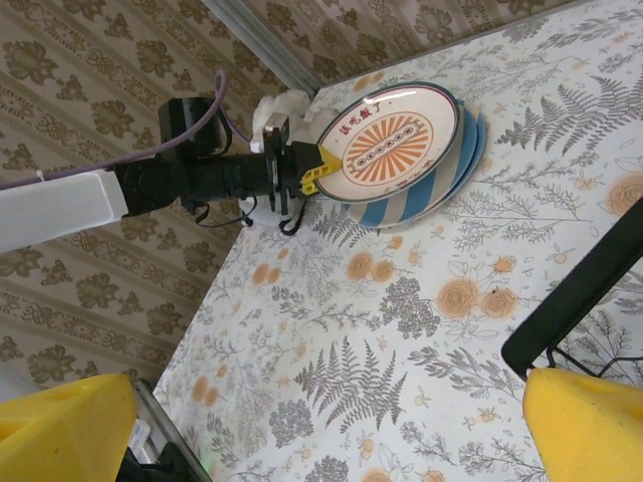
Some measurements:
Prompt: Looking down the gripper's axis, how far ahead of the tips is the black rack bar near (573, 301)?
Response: 14.9 centimeters

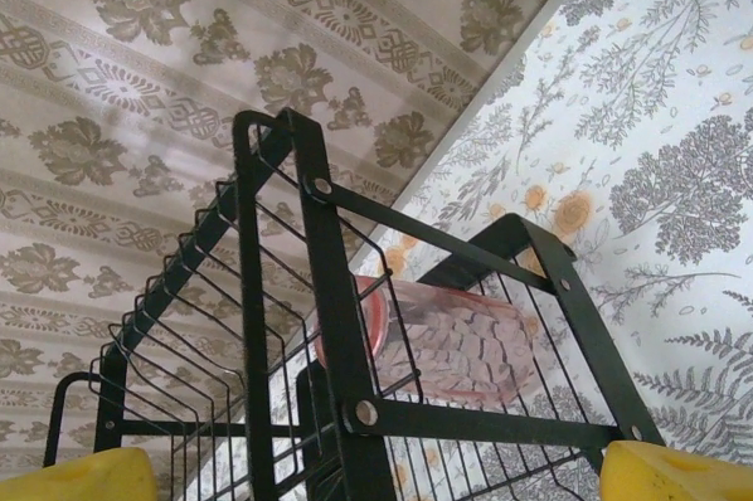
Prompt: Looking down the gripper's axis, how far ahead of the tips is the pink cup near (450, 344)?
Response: 19.4 centimeters

